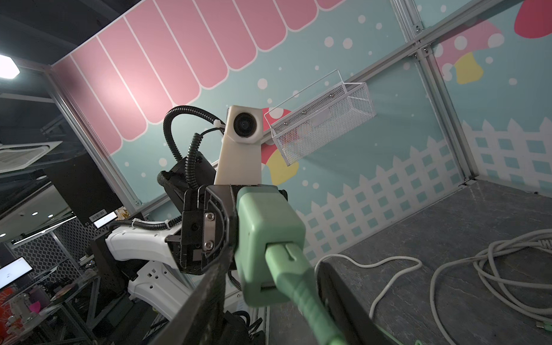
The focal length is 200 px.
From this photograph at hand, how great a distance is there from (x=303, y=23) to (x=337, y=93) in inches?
8.79

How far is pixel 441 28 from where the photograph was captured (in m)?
0.495

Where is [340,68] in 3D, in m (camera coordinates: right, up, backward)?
(0.198, 0.302, -0.607)

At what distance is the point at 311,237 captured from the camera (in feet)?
2.353

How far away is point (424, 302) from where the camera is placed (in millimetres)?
402

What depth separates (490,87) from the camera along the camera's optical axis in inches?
19.06

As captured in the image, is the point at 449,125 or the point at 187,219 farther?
the point at 449,125

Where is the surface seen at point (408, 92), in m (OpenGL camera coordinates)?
(0.411, 0.235, -0.619)

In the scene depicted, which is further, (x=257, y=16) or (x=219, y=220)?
(x=257, y=16)

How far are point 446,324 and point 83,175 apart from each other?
1069 mm

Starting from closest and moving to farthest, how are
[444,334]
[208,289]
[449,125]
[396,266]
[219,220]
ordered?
[208,289]
[219,220]
[444,334]
[396,266]
[449,125]

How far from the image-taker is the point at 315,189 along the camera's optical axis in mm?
684

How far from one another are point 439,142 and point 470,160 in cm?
9.9

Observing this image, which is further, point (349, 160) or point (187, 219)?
point (349, 160)

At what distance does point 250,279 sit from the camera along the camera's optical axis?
0.286 feet

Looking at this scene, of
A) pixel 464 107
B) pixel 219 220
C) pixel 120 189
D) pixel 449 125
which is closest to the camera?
pixel 219 220

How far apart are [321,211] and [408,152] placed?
1.099 ft

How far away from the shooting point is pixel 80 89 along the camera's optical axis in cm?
62.7

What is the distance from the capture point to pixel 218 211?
150mm

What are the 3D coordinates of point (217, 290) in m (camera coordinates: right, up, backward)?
(-0.026, -0.049, -0.091)

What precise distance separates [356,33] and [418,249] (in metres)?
0.583

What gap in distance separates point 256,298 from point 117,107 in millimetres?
792

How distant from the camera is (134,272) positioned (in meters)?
0.397
